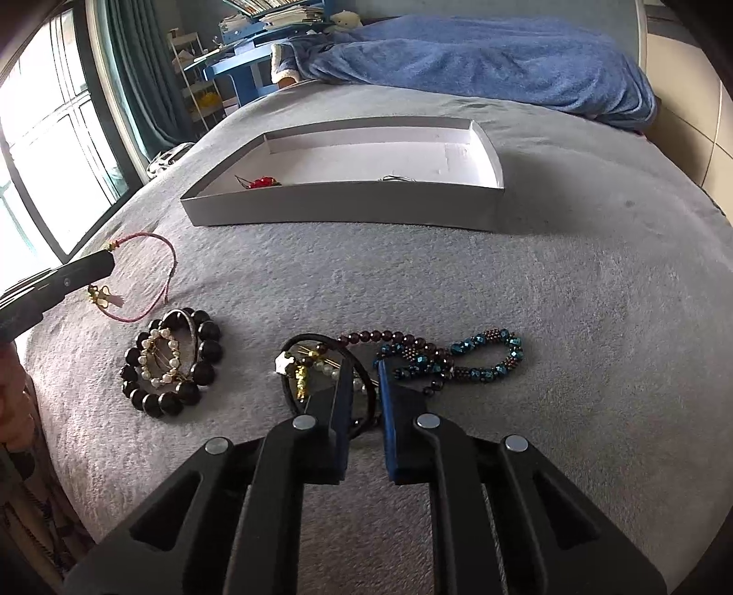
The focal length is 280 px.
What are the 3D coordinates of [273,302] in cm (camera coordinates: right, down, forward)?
(-5.6, 0.1, 17.1)

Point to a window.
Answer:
(41, 151)

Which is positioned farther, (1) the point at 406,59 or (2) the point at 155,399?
(1) the point at 406,59

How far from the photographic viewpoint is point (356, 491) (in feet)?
0.318

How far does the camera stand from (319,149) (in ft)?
1.095

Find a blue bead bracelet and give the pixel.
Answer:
(486,357)

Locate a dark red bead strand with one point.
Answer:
(390, 337)

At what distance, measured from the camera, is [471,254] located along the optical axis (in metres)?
0.177

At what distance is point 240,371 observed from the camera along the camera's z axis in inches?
5.58

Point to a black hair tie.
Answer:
(321, 341)

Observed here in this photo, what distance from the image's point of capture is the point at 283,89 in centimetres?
70.9

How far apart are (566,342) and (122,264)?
1.382 ft

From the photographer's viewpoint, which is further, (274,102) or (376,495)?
(274,102)

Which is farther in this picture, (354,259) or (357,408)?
(354,259)

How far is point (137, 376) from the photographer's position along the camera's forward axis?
0.143m

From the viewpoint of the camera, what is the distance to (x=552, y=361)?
121mm

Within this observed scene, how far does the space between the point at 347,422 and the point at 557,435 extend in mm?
99

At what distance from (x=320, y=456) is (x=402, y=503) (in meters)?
0.054

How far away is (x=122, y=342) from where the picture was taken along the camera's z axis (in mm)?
166

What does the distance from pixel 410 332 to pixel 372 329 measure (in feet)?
0.066

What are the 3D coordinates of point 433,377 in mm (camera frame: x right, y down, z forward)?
(33, 36, 127)
